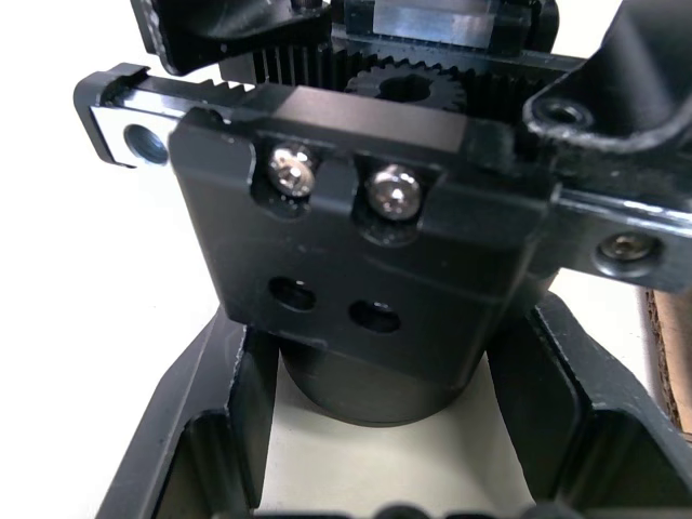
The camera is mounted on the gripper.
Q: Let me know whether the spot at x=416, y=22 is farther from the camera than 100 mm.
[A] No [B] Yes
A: [A] No
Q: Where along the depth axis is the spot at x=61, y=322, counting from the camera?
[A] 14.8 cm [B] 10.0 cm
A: [B] 10.0 cm
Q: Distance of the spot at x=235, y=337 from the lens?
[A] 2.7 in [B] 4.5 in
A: [A] 2.7 in
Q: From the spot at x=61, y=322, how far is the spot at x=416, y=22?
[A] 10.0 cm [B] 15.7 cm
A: [A] 10.0 cm
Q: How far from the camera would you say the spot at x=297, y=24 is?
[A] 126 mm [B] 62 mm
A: [B] 62 mm
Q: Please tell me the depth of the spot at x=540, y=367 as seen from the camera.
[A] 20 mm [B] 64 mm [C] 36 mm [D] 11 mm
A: [B] 64 mm
